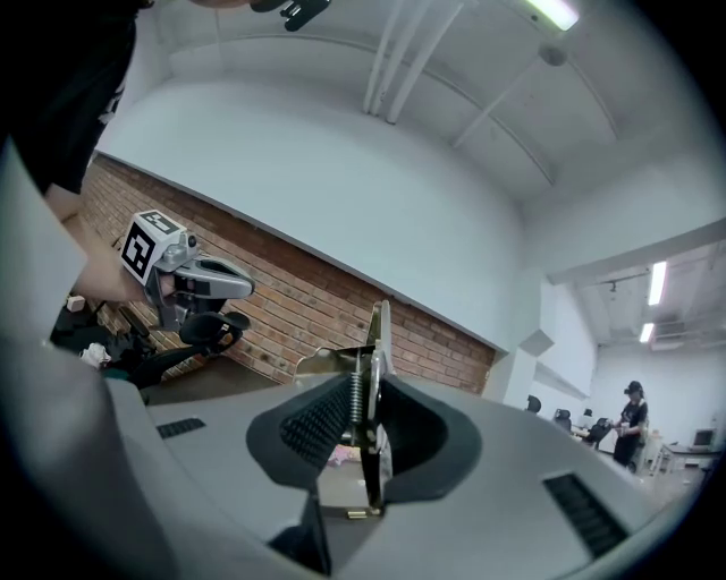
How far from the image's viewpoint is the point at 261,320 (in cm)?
79.7

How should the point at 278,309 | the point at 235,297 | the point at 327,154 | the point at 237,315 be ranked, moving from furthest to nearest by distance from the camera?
the point at 327,154, the point at 278,309, the point at 237,315, the point at 235,297

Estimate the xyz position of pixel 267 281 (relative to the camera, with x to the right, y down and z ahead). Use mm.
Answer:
(-520, -46, 836)

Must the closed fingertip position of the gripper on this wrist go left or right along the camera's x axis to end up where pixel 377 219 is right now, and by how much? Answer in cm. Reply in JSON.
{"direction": "right", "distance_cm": 7.4}

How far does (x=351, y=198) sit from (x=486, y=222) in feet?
3.754

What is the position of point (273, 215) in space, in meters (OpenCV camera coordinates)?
(-0.462, -0.377, 0.769)

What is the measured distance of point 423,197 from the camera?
1.053 m

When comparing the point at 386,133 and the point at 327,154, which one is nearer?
the point at 327,154

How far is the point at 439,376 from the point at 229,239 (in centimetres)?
154.7

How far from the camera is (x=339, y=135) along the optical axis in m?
0.971

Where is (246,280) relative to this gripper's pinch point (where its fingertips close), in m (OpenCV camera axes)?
(-0.153, -0.066, 0.098)

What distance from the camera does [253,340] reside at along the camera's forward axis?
30.20 inches

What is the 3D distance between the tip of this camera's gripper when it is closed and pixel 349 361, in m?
0.007

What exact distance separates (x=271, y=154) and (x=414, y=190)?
0.955 m

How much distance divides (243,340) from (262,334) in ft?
0.357

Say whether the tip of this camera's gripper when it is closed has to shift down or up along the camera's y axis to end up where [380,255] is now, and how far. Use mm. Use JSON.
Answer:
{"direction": "up", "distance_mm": 236}

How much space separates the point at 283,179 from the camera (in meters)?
0.813

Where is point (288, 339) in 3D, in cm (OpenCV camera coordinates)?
(-39.3, 25.3, 82.0)

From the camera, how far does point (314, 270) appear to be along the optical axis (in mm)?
916

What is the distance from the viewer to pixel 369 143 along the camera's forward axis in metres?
1.023

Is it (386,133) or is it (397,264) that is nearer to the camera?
(397,264)

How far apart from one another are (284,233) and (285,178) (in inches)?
14.32

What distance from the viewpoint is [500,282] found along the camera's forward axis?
1140 mm

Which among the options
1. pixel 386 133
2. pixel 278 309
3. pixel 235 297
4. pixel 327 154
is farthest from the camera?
pixel 386 133

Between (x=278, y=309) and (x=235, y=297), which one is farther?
(x=278, y=309)

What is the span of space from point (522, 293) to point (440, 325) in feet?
2.716

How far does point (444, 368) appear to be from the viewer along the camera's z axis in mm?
1033
